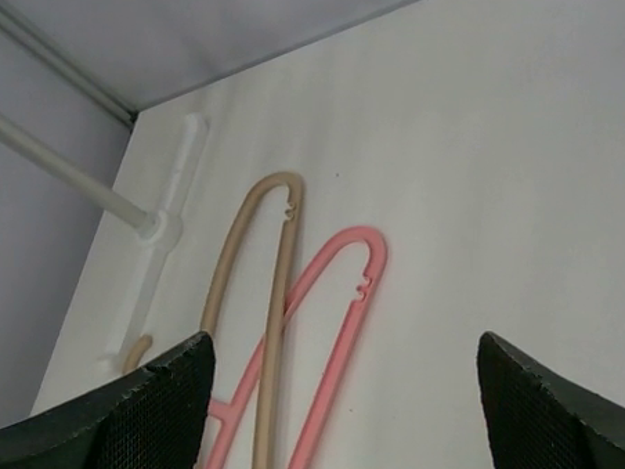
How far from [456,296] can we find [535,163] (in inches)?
5.37

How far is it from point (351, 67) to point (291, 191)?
0.605 feet

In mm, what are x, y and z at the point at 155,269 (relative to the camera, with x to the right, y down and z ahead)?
(-193, 44, 687)

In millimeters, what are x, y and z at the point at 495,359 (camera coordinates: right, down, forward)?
(44, 30, 125)

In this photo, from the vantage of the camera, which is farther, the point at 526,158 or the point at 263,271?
the point at 263,271

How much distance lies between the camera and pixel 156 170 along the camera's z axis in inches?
32.39

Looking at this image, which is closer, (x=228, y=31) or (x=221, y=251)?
(x=221, y=251)

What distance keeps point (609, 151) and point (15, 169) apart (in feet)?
2.570

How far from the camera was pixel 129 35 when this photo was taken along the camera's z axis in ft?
2.763

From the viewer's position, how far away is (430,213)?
1.638ft

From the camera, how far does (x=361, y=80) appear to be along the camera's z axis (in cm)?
65.4

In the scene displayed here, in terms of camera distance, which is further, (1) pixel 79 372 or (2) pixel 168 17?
(2) pixel 168 17

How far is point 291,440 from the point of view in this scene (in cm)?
46.5

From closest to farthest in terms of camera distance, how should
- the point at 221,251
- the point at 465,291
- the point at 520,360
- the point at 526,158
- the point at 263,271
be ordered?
the point at 520,360 → the point at 465,291 → the point at 526,158 → the point at 263,271 → the point at 221,251

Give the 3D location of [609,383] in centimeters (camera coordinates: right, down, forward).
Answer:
(20.0, 10.0, 34.3)

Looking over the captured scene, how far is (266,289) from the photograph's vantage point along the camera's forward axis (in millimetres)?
572

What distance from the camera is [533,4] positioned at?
557 mm

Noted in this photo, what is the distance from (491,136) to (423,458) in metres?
0.296

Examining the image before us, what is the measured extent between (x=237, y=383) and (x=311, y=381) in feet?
0.291

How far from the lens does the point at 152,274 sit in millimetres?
684

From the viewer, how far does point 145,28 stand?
82.6 cm

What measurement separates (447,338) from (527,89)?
25.3 cm

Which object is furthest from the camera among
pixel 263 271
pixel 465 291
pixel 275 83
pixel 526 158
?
pixel 275 83
